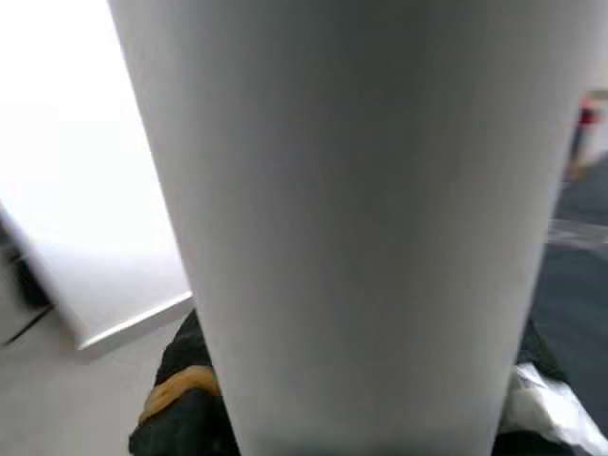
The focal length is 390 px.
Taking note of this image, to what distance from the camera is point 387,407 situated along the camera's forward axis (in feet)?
0.215

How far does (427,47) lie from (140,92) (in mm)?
49

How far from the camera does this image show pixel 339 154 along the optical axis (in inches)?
1.91

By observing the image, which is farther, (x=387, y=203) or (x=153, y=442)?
(x=153, y=442)

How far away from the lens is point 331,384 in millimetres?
62

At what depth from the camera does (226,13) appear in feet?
0.181

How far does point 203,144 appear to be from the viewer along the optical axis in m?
0.065

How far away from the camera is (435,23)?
5.0 centimetres

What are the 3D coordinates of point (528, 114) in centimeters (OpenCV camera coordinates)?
(2.9, -1.5, 4.9)

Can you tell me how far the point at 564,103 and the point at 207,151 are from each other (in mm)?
53

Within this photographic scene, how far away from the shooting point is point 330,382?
0.202 ft

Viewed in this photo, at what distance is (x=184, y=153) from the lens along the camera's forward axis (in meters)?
0.068

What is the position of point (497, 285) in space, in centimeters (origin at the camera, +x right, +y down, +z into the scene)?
(2.9, 0.9, 5.8)

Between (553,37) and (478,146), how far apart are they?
1.7 cm

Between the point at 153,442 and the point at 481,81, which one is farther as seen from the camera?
the point at 153,442

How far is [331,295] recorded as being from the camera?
0.055m

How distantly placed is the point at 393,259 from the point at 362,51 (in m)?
0.030

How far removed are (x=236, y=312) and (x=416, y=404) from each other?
0.035 meters

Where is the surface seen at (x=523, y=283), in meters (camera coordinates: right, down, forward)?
(0.035, 0.009, 0.061)
